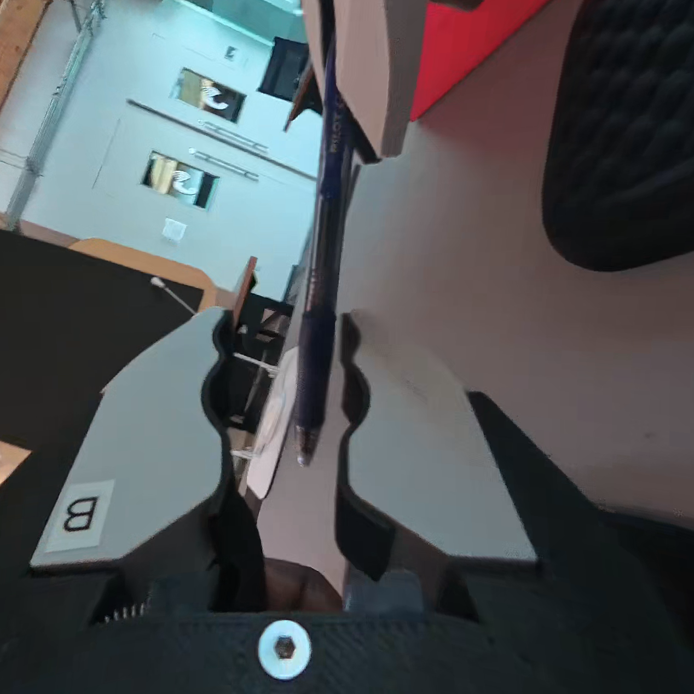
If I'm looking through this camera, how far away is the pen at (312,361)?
around 13.3 centimetres
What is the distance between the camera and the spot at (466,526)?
around 7.0 centimetres
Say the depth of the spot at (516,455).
around 8.3 centimetres
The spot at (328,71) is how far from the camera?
around 12.5 centimetres
